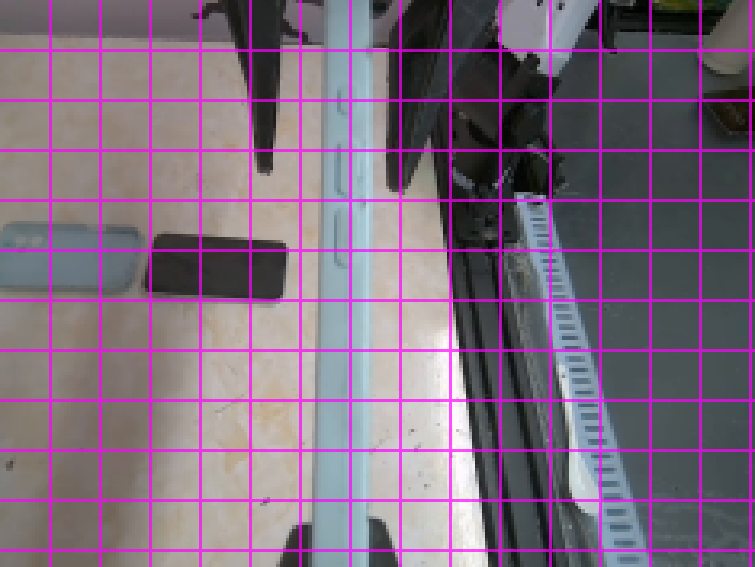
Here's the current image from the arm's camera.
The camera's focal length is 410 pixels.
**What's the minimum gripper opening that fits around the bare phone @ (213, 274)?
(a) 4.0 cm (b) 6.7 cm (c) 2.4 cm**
b

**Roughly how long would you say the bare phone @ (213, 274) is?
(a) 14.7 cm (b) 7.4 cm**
a

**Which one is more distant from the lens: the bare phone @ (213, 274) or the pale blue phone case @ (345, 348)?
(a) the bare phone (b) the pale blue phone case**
a

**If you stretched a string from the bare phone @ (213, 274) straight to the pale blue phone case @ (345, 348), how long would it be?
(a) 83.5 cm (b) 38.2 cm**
b

